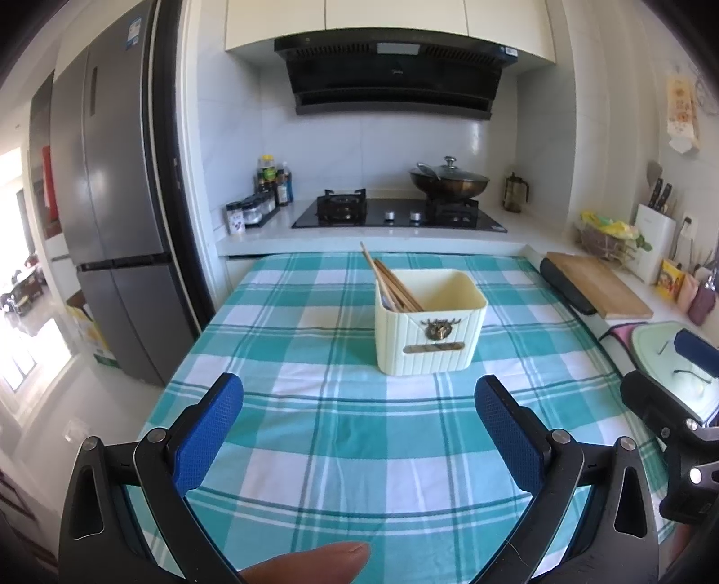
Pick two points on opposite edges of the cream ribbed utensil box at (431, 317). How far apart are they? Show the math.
True span ≈ 17.6 cm
Edges: (431, 269), (431, 373)
Span in the image = 373 - 269 = 104 px
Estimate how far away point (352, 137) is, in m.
1.140
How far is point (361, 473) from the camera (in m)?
0.289
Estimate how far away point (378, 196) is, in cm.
127.4
